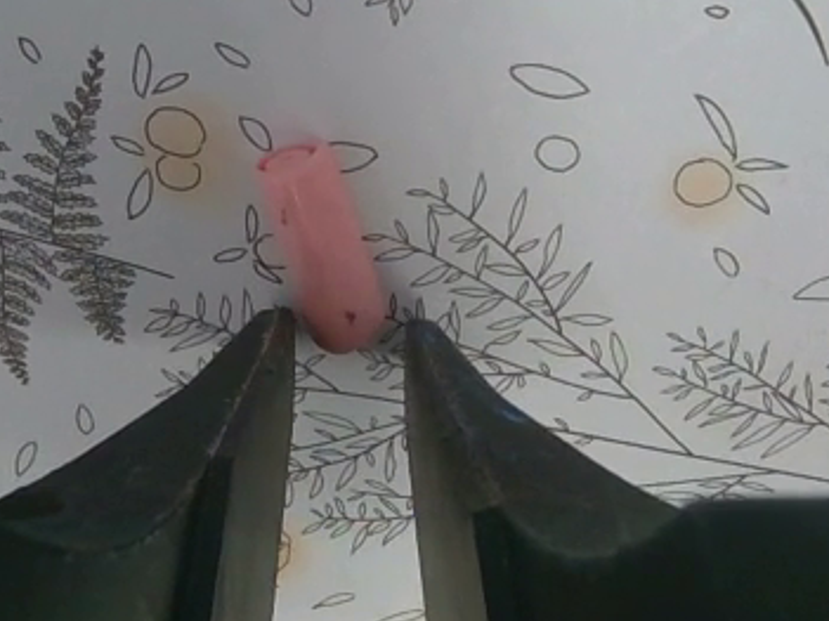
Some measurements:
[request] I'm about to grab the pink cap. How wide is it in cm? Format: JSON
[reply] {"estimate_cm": 1.2}
